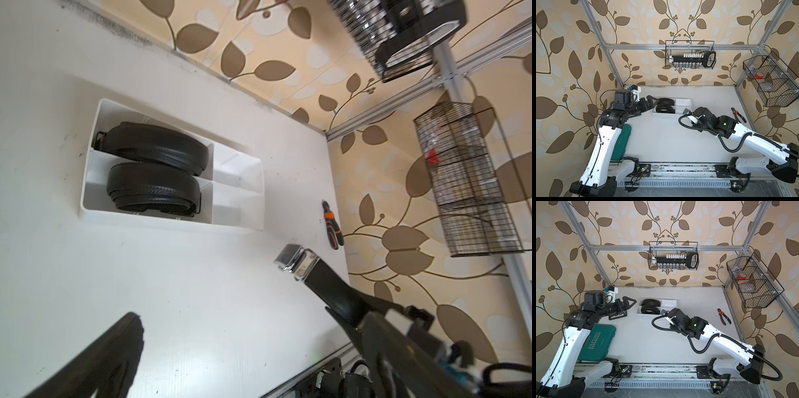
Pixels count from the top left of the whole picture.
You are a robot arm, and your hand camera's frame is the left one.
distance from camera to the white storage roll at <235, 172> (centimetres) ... 53.8
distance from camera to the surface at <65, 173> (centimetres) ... 31.2
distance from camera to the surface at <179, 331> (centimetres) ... 37.6
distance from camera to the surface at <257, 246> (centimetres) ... 54.0
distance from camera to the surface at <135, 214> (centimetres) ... 35.9
